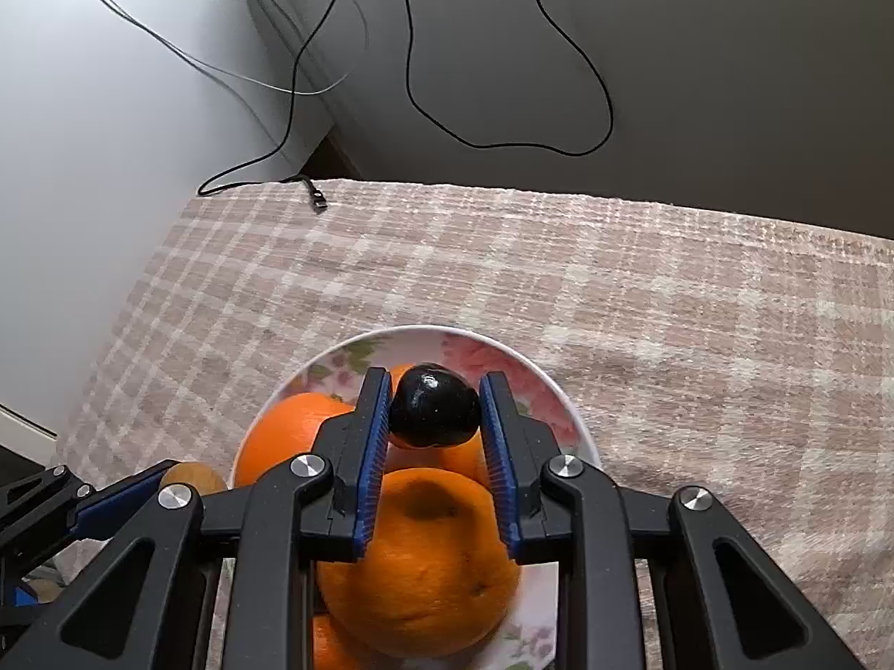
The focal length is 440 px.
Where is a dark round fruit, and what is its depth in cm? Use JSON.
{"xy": [433, 408], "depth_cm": 11.0}
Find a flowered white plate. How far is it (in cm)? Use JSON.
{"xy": [524, 632], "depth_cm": 11.7}
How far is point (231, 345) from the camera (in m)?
0.29
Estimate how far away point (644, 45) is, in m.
0.38
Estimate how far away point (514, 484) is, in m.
0.07
